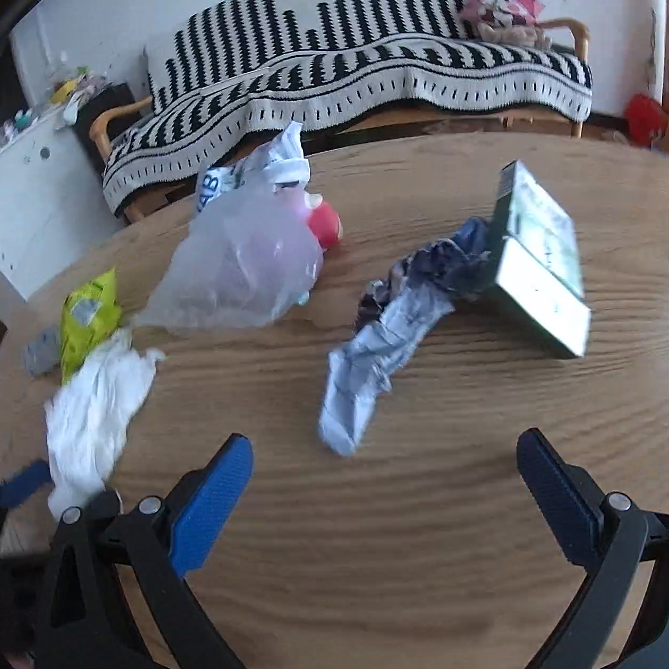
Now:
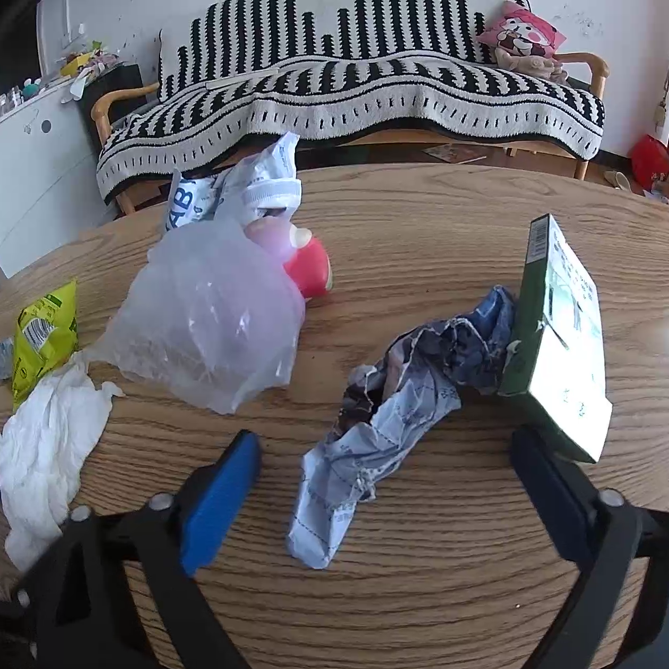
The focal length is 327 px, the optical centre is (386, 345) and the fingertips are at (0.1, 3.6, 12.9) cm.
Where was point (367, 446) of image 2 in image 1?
[379, 341]
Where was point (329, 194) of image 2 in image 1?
[334, 172]
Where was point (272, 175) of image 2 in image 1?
[284, 156]
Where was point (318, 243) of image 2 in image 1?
[328, 205]
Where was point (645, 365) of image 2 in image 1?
[627, 282]
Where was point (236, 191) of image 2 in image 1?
[255, 173]
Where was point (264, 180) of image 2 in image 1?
[278, 161]
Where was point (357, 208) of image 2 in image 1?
[360, 179]
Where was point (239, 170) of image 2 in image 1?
[254, 157]
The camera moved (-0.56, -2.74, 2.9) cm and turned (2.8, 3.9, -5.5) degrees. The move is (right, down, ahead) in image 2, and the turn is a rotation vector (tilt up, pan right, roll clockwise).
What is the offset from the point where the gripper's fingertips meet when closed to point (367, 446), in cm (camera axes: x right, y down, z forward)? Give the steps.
Same point in image 1: (379, 341)
Lens distortion: small
Without the rotation = (379, 341) rotated by (-2.8, -3.9, 5.5) degrees = (356, 355)
Shift in y = 355 - 446 = -91 px
Pixels from centre = 355 - 345 = 10 px
Depth = (focal length × move down - pixels from centre × move ahead) / shift = (327 × (-2.74) - 10 × 2.9) / (-91) = (-895.98 - 29) / (-91) = -924.98 / (-91) = 10.2 cm
Right of the camera = (x - centre x) × depth / focal length = (367 - 386) × 10.2 / 327 = -0.6 cm
Down from the camera = (y - centre y) × depth / focal length = (446 - 345) × 10.2 / 327 = 3.2 cm
From the fingertips = (right, down, depth) - fingertips = (-0.6, 3.2, 10.2) - (0.1, 3.6, 12.9) = (-0.7, -0.4, -2.7) cm
Between the fingers? maybe
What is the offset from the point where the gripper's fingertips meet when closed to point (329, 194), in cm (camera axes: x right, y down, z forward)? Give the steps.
Same point in image 1: (334, 172)
Lens distortion: too large to triangulate
Estimated depth ≈ 22.6 cm
Right of the camera ≈ -4.3 cm
Down from the camera ≈ -11.4 cm
From the fingertips = (right, down, depth) - fingertips = (-4.3, -11.4, 22.6) - (0.1, 3.6, 12.9) = (-4.4, -15.0, 9.7) cm
Between the fingers? no
